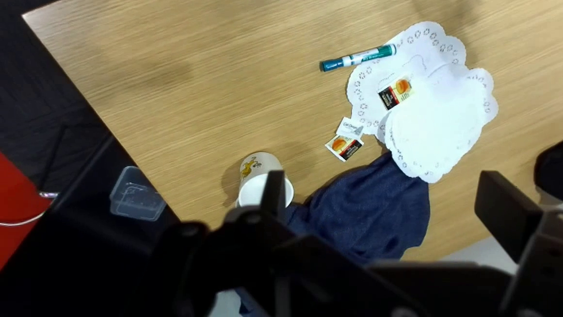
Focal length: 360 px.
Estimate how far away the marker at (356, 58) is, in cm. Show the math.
Real size ≈ 13.4 cm
Opposite edges: (319, 68), (395, 48)
Apparent size = √((395 - 319)² + (68 - 48)²) = 79 px
Depth = focal length × real size / apparent size = 360 × 13.4 / 79 = 61.1 cm
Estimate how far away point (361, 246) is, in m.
0.75
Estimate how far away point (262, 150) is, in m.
0.66
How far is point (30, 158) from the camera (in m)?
1.26
